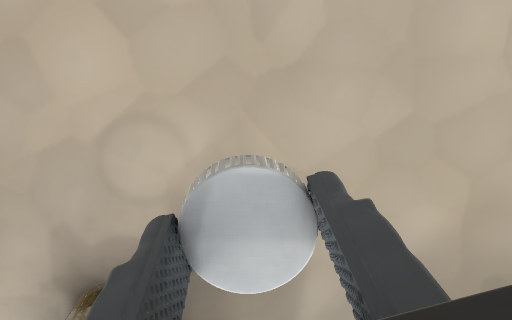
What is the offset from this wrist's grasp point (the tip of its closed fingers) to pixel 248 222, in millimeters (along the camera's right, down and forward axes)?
(0, -1, -11)

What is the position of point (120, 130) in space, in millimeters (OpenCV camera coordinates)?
(-79, -17, 273)

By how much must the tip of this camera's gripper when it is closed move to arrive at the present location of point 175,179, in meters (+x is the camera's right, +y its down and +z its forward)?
(-0.045, -0.013, 0.098)

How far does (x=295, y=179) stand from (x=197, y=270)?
2.01 inches

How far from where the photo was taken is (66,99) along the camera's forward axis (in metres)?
0.27

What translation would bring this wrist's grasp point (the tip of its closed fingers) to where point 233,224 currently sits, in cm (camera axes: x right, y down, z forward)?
(-0.5, 0.0, -1.1)

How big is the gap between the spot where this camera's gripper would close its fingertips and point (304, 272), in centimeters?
13.1

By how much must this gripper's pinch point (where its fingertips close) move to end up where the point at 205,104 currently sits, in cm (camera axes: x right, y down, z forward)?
(-2.6, -5.6, 8.7)

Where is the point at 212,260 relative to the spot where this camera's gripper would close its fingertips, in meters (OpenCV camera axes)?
(-0.013, 0.014, -0.007)

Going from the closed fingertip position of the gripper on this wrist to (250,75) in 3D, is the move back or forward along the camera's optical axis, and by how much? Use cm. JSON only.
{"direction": "forward", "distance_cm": 8.3}

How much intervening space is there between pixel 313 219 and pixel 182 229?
0.05m

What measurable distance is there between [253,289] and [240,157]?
0.05 metres

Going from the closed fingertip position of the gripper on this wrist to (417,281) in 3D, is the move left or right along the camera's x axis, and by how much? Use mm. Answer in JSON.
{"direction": "right", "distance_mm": 36}

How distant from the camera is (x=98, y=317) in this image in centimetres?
11.8

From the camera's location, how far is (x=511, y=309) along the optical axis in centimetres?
6.6

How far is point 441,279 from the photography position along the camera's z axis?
306 millimetres

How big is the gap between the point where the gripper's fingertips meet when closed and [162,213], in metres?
0.12

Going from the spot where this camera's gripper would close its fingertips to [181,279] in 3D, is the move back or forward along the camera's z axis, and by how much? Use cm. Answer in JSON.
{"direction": "back", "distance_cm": 2.1}

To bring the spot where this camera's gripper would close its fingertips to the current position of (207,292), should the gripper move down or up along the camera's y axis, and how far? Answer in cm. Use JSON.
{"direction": "down", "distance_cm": 6.2}

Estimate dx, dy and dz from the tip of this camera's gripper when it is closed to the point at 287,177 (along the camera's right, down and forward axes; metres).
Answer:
(0.015, -0.018, -0.015)
